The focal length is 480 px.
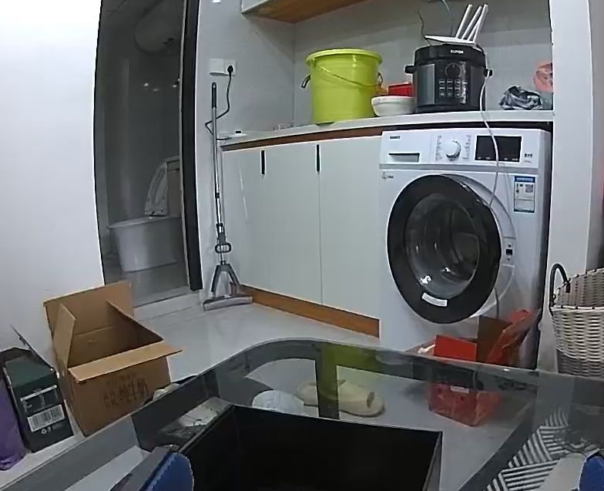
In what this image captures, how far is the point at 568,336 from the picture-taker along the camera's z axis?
3.191 feet

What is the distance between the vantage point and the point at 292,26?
2.660 metres

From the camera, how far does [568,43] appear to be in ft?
3.673

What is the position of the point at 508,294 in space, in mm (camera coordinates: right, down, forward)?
(619, 139, 1322)

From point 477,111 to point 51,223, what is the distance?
141.8cm

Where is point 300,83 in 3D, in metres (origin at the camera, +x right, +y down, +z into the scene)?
(-0.034, -0.945, 2.657)

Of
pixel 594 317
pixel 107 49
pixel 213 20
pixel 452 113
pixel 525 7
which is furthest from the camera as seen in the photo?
pixel 213 20

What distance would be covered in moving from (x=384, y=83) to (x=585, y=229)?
1.369 metres

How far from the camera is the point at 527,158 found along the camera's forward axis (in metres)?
1.234

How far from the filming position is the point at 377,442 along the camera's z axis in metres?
0.311

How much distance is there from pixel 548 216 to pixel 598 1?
744mm

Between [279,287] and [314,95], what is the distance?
0.922m

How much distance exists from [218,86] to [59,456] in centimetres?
228.2

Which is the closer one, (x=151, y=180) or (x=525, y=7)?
(x=525, y=7)

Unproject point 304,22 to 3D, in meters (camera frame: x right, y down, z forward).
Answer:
(-0.034, -1.322, 2.590)

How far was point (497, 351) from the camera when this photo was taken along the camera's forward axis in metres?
1.125

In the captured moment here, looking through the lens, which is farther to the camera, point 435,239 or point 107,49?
point 107,49

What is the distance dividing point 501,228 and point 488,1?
1.174 meters

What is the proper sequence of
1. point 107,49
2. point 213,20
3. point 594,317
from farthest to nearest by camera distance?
point 213,20
point 107,49
point 594,317

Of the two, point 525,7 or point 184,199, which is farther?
point 184,199

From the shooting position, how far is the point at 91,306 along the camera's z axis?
1.443 meters

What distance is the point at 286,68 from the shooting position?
8.770 ft

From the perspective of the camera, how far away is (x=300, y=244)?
2130 millimetres
